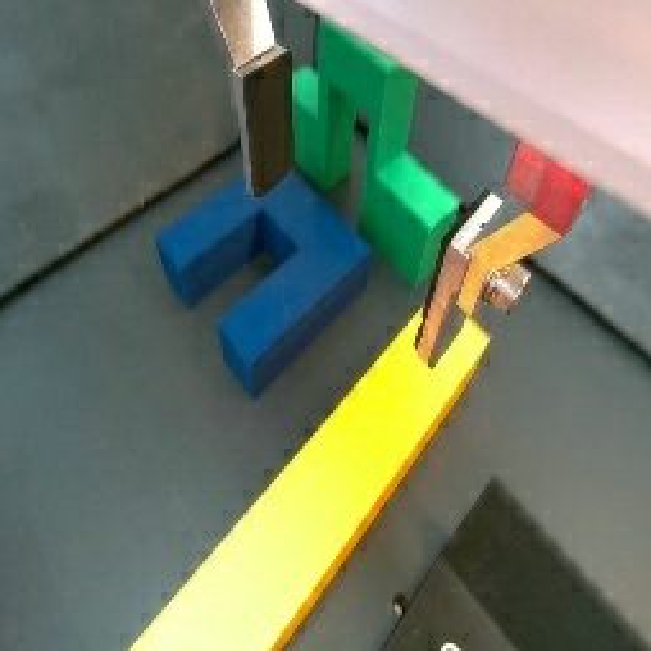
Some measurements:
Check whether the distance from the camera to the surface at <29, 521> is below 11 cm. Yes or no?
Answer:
No
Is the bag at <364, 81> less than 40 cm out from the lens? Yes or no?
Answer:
This photo doesn't show any bag.
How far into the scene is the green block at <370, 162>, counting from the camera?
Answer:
27.0 cm or so.
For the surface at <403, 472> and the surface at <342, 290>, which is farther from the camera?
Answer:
The farther one is the surface at <342, 290>.
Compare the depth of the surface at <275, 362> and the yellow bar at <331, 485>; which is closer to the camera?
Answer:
I'd say the yellow bar at <331, 485>.
